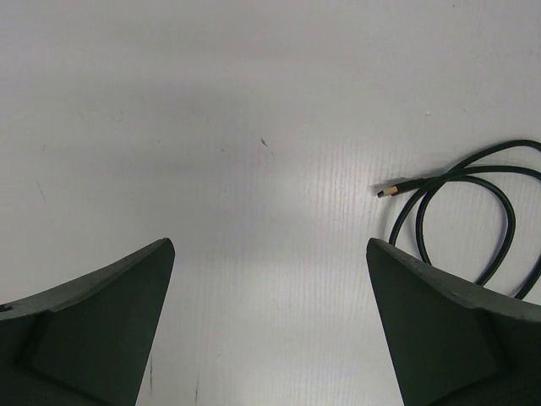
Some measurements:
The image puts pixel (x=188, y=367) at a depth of 293 mm.
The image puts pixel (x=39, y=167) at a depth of 265 mm.
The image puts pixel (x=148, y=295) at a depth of 121 mm.
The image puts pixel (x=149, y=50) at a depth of 256 mm.
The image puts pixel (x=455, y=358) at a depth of 79 mm.
